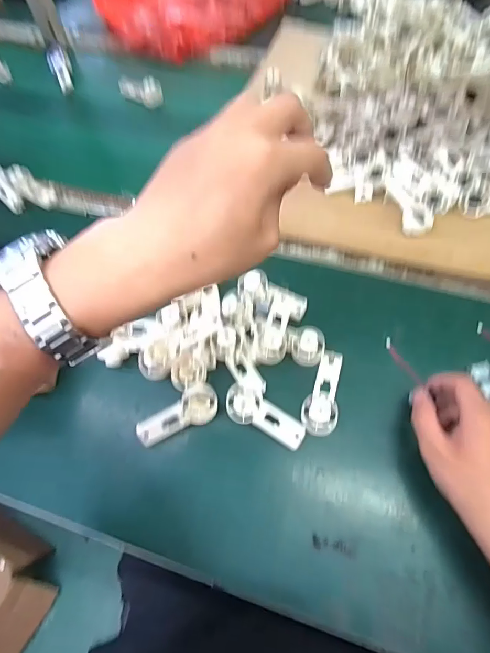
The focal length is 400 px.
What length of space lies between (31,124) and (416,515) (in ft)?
3.134

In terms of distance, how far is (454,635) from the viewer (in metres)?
0.356

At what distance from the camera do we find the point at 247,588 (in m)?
0.408

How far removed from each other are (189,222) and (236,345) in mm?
284

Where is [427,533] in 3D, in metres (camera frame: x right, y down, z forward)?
(0.180, 0.204, 0.388)

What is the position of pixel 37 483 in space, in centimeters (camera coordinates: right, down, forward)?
(-23.9, 18.1, 46.6)

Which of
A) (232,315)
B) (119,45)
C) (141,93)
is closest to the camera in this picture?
(232,315)

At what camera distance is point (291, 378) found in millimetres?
472

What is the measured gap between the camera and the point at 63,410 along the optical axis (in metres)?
0.496

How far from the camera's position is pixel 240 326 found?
0.506 metres

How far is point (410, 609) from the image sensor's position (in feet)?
1.199

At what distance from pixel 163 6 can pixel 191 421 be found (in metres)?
0.882

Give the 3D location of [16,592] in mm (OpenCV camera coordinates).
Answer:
(-528, 616, 933)

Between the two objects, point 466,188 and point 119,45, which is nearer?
point 466,188

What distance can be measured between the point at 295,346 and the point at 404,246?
211 mm

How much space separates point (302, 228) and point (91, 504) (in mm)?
449

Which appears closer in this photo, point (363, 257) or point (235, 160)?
point (235, 160)

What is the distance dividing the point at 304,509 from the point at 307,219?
15.35 inches

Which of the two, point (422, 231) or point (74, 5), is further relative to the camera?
point (74, 5)

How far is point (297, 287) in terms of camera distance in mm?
543

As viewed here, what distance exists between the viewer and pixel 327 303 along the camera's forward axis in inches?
20.76

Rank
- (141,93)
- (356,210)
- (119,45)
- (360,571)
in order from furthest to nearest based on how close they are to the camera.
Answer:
(119,45) > (141,93) > (356,210) > (360,571)

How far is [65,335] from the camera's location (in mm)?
213
